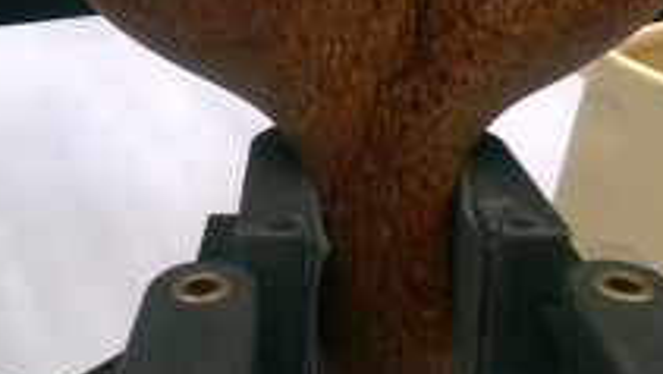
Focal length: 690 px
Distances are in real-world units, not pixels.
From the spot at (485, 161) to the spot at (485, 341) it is 2.2 cm.
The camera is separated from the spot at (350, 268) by 8.2 cm.
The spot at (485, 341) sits 7.7 cm from the camera.
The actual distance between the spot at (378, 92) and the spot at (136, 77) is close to 36.1 cm.
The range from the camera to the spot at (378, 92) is 7.8 cm.
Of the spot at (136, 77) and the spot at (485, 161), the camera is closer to the spot at (485, 161).
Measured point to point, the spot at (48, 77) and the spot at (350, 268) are 37.2 cm apart.
